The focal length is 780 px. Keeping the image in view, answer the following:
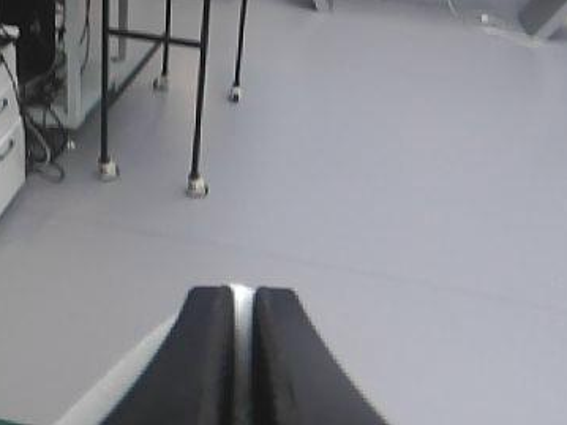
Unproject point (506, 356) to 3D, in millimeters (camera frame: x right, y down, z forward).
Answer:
(614, 393, 2271)

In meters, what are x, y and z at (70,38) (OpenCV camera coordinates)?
(-0.824, -0.670, 2.931)

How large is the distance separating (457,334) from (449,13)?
322.9cm

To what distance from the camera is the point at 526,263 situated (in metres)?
2.69

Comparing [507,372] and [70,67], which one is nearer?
[507,372]

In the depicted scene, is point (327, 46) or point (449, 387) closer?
point (449, 387)

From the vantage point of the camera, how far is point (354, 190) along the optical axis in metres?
2.98

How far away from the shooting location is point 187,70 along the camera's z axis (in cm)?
377.2

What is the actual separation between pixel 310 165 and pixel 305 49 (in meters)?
1.30

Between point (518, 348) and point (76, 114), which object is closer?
point (518, 348)

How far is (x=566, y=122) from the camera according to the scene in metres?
3.75

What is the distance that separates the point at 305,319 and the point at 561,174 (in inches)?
133.26

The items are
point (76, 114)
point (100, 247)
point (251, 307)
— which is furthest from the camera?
point (76, 114)

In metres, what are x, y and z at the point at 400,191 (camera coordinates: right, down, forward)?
(0.443, -0.080, 3.007)

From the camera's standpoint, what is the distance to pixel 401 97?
12.435 ft

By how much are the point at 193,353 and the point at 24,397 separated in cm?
195.5

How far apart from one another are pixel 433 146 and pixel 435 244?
761 mm

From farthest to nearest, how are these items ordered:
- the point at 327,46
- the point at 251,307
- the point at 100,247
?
the point at 327,46 > the point at 100,247 > the point at 251,307

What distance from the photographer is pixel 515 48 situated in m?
4.57

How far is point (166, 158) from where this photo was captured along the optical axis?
3030 mm

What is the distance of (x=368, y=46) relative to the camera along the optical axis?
14.283 ft

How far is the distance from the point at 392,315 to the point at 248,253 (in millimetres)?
491

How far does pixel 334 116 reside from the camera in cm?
351.8
